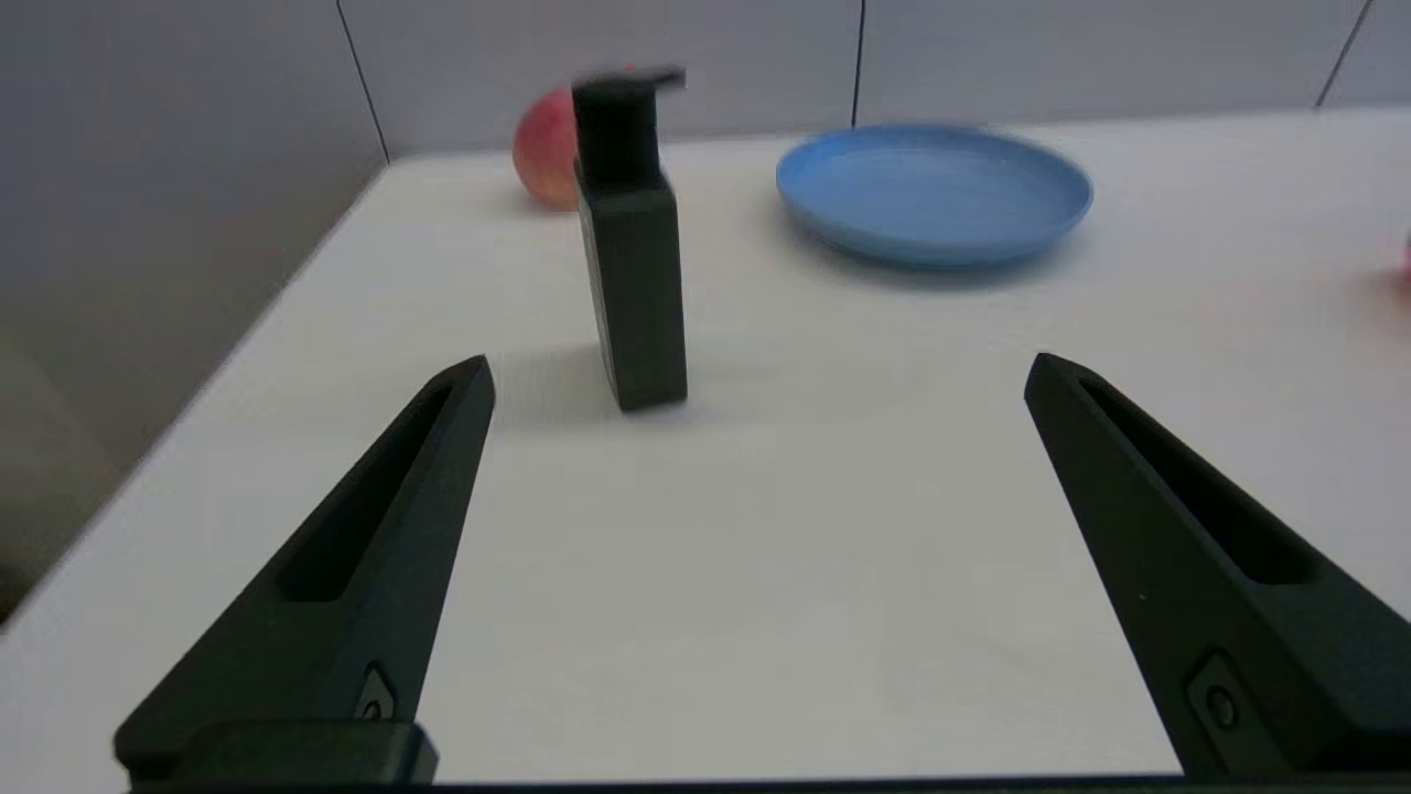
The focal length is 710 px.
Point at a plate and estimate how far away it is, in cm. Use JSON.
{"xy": [933, 196], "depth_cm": 49.0}
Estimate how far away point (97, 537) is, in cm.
28.4
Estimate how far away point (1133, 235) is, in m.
0.449
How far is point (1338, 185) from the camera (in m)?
0.494
